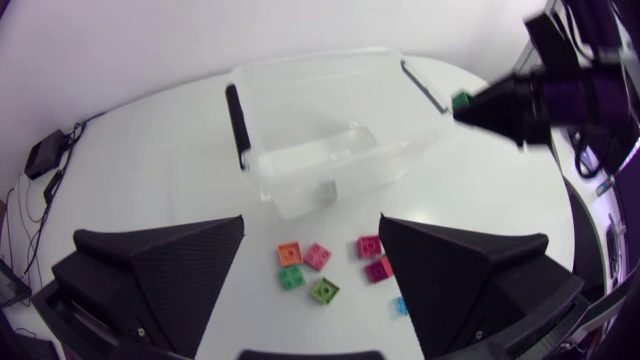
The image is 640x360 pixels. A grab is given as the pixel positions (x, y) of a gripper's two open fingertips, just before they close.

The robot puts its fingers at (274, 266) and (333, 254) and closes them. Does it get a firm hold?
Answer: Yes

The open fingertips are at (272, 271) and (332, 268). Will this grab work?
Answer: Yes

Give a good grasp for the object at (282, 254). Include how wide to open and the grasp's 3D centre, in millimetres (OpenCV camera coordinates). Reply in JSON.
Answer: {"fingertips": [[274, 269], [333, 258]], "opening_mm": 90, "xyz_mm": [-9, 151, 313]}

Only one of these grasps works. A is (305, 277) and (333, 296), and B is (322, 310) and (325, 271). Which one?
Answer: B

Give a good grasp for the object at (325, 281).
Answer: [[314, 313], [333, 268]]

